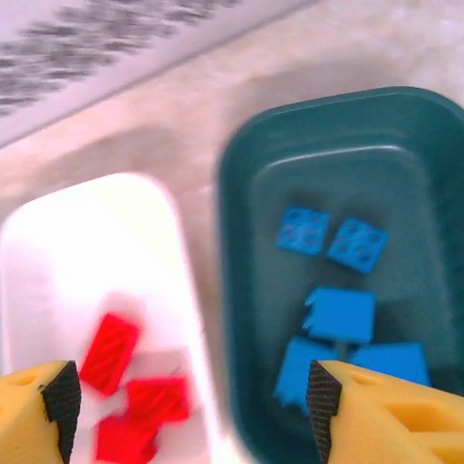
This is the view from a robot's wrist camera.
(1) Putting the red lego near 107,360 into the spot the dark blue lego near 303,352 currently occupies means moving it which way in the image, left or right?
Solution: right
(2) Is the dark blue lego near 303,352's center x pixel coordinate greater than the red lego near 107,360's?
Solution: yes
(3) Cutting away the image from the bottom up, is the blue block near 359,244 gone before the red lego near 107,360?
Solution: no
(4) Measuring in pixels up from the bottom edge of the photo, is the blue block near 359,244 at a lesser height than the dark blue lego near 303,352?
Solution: no
